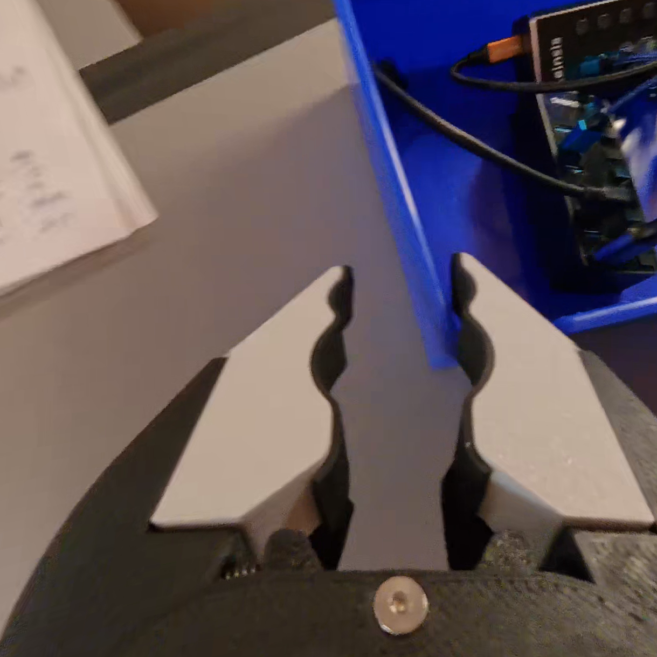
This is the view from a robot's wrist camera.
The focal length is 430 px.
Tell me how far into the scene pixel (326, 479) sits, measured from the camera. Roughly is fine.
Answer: 3 in
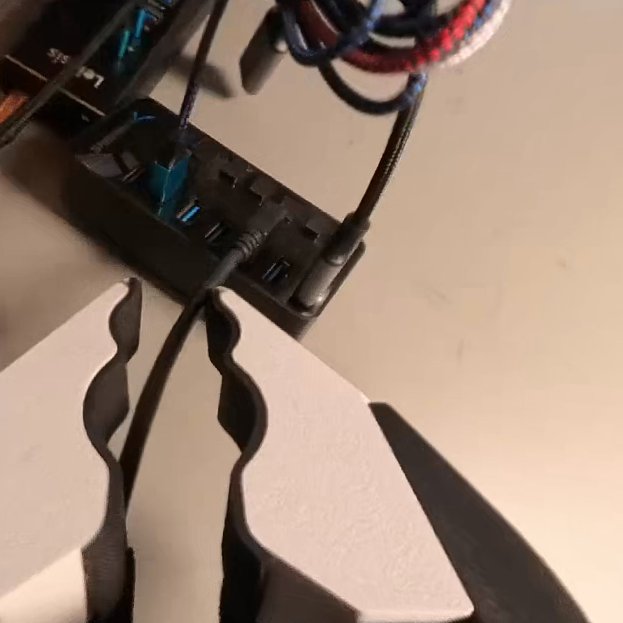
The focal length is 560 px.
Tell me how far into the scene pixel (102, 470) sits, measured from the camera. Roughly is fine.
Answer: 3 in
